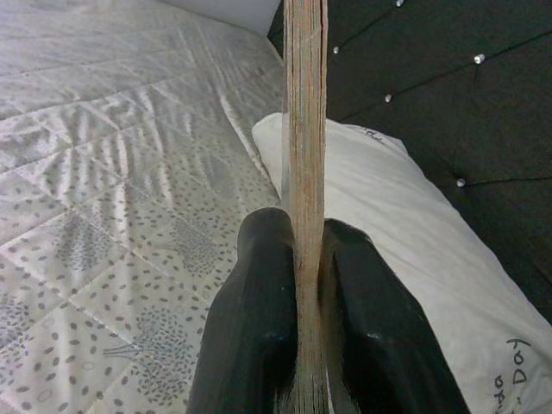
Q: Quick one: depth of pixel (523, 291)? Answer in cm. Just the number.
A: 59.5
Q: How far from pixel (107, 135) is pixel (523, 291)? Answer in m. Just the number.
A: 0.747
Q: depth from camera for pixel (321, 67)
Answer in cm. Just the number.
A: 9.2
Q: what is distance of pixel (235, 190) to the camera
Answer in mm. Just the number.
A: 638
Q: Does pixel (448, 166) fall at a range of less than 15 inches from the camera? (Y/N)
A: N
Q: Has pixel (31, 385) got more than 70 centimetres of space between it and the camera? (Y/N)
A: N
